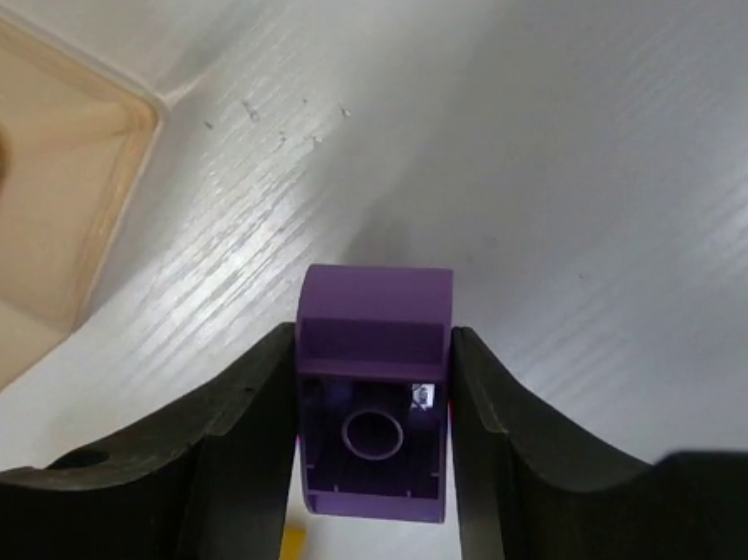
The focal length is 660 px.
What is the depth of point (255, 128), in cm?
15.8
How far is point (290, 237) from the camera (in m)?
0.17
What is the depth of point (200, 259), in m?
0.17
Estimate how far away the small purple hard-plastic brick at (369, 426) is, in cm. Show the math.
Actual span ≈ 5.6 cm
Opposite edges: (366, 517), (375, 268)
Apparent span = √((375 - 366)² + (517 - 268)²) = 249 px
Depth = focal length · actual span / apparent span = 660 · 5.6 / 249 = 14.8 cm
